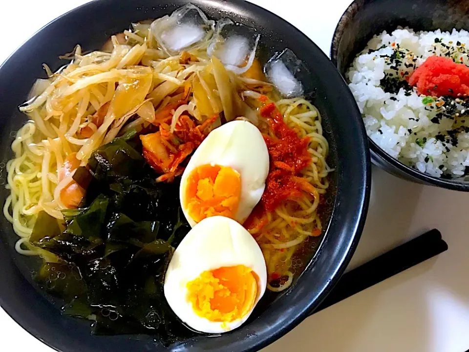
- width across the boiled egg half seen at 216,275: 4.6 cm
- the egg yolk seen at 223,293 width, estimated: 3.2 cm
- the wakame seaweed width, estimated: 6.9 cm
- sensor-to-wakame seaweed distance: 31.2 cm
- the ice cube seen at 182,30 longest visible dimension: 3.2 cm
